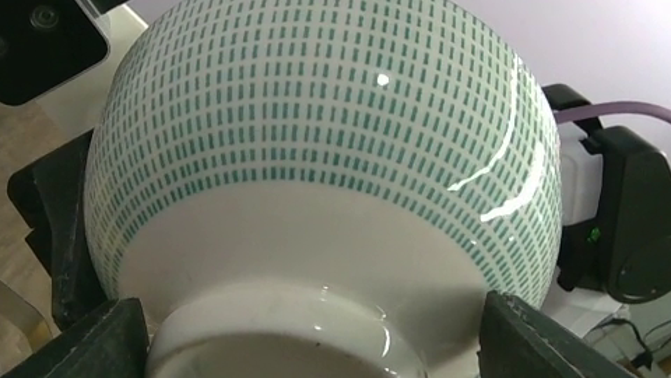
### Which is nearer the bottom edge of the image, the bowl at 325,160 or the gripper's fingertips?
The gripper's fingertips are closer to the bottom edge than the bowl at 325,160.

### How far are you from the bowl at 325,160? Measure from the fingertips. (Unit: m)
The bowl at 325,160 is located 0.032 metres from the end effector's fingertips.

